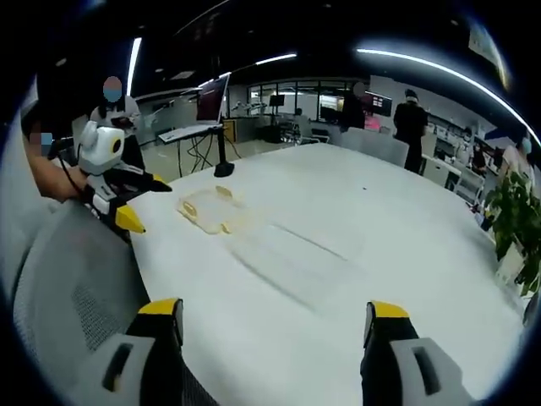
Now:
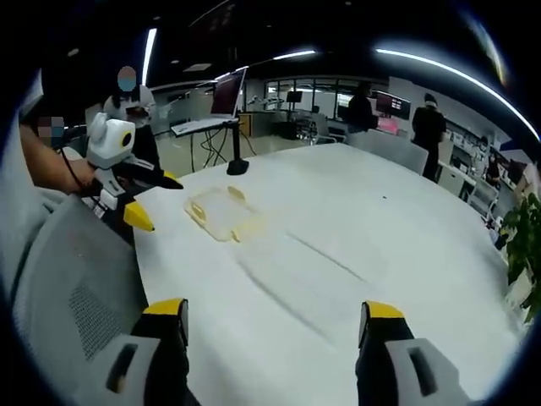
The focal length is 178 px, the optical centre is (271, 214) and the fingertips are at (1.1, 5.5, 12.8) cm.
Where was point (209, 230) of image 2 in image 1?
[200, 225]
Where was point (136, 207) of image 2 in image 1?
[127, 210]
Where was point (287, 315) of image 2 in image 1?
[278, 294]
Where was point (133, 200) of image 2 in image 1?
[124, 203]
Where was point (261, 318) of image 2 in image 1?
[254, 298]
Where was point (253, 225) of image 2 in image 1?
[242, 219]
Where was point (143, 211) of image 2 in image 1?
[134, 213]
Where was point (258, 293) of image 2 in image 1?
[249, 277]
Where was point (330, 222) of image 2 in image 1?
[314, 213]
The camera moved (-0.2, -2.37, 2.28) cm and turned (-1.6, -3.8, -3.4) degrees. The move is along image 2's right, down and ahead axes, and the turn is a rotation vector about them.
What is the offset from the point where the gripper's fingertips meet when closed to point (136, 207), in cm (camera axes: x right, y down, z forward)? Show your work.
Match in image 1: (127, 210)
Lens distortion: too large to triangulate
Depth by eye ~ 19.1 cm
Right of the camera ~ -18.4 cm
Down from the camera ~ -1.0 cm
From the fingertips = (right, down, depth) - fingertips = (-18.4, -1.0, 19.1) - (1.1, 5.5, 12.8) = (-19.5, -6.5, 6.3) cm
Between the fingers? no
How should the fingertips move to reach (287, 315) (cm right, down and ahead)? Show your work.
Match in image 1: (278, 294)
Lens distortion: too large to triangulate
Depth by eye ~ 19.1 cm
Right of the camera ~ 2.0 cm
Down from the camera ~ 12.2 cm
From the fingertips = (right, down, depth) - fingertips = (2.0, 12.2, 19.1) - (1.1, 5.5, 12.8) = (0.9, 6.7, 6.3) cm
Between the fingers? no
